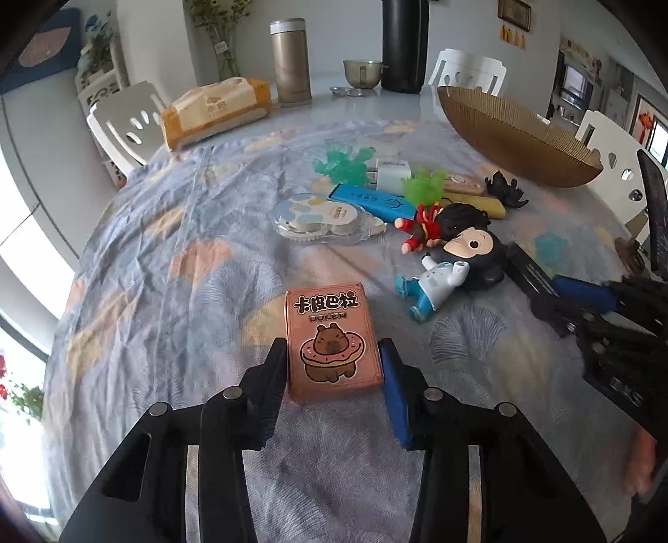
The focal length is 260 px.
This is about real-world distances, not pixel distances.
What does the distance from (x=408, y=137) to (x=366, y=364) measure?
12.14 inches

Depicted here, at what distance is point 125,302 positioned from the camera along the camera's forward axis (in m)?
0.15

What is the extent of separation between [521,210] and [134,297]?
13.99 inches

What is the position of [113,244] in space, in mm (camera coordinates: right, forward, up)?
(-222, 190, 35)

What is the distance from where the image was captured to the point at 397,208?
0.18 metres

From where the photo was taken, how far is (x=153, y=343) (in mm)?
129

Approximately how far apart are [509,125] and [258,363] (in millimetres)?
289

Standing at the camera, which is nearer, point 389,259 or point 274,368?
point 274,368

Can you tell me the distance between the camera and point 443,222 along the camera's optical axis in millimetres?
155

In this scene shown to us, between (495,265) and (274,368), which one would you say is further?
(495,265)

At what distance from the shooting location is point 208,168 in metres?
0.26

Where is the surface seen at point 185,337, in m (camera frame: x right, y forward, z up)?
(-0.087, 0.132, -0.035)

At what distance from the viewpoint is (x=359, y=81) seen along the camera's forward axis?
505mm

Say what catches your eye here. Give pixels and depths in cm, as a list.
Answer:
- card box [332,340]: 11.3 cm

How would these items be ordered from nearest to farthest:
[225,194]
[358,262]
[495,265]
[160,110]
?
[495,265] → [358,262] → [225,194] → [160,110]

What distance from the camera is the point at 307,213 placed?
174 millimetres

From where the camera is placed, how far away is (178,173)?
266mm

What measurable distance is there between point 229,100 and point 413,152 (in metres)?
0.30
